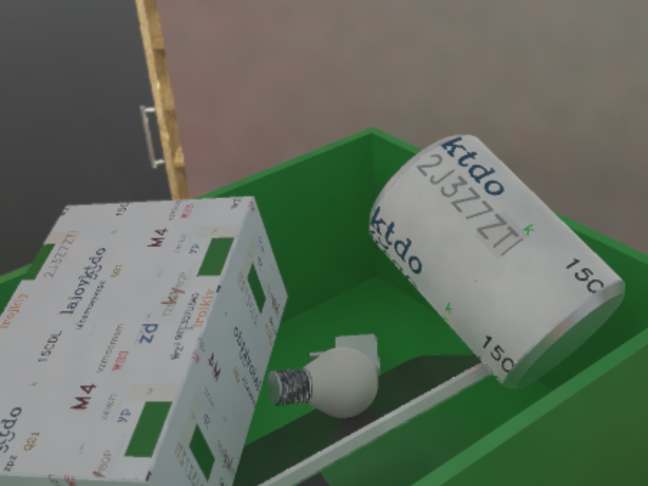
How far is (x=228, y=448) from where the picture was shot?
1.209 feet

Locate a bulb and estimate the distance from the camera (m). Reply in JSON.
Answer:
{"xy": [327, 383], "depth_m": 0.409}

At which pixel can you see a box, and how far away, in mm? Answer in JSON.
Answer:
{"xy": [113, 390], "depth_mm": 333}

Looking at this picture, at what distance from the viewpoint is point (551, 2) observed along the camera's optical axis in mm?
678

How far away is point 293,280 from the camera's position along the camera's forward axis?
601 millimetres

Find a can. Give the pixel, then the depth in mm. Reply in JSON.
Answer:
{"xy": [493, 260], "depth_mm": 395}

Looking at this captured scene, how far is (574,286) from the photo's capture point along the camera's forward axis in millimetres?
385

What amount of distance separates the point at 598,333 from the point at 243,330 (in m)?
0.214

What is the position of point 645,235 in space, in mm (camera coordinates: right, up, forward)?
(276, 6, 754)

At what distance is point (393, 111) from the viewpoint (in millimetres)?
773

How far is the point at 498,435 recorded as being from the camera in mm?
350

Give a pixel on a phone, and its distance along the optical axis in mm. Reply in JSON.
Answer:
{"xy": [347, 435], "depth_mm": 397}

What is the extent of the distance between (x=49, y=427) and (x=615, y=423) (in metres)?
0.251

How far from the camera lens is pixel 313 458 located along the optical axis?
386 millimetres

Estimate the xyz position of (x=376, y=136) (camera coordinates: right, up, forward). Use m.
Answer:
(0.035, 0.071, 0.588)

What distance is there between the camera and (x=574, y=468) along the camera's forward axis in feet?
1.301
